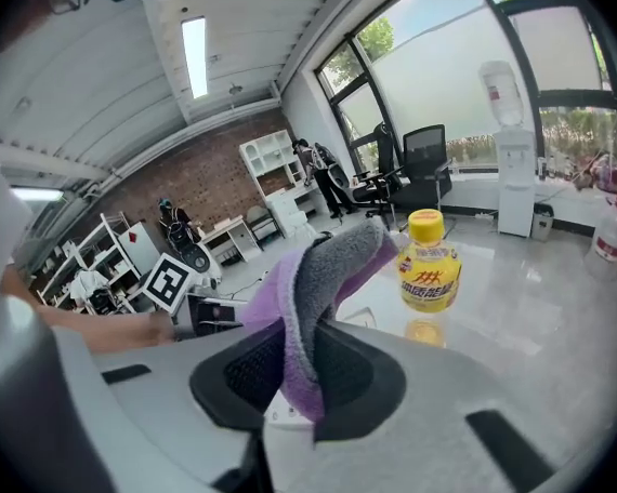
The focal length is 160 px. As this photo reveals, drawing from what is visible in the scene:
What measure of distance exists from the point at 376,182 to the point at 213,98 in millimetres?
3151

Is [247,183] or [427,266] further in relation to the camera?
[247,183]

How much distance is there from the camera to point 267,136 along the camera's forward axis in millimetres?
2814

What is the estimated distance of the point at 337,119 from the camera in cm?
244.2

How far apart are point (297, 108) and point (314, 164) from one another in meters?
1.418

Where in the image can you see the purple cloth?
(310,292)

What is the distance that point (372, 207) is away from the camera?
260.2 centimetres

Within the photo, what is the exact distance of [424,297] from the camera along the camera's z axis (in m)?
0.146

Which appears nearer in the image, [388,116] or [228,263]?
[388,116]

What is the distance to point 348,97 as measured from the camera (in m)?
2.066

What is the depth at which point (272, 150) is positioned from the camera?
2921mm

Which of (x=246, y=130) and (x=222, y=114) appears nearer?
(x=222, y=114)

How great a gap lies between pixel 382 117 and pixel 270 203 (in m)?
2.348

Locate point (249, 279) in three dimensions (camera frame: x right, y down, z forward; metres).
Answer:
(-0.866, 0.493, 2.300)

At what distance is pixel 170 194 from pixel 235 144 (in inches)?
65.42

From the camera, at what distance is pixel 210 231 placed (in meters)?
2.937

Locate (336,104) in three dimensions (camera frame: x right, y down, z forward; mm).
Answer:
(511, -2477, 2273)

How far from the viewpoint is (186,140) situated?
230.4 cm
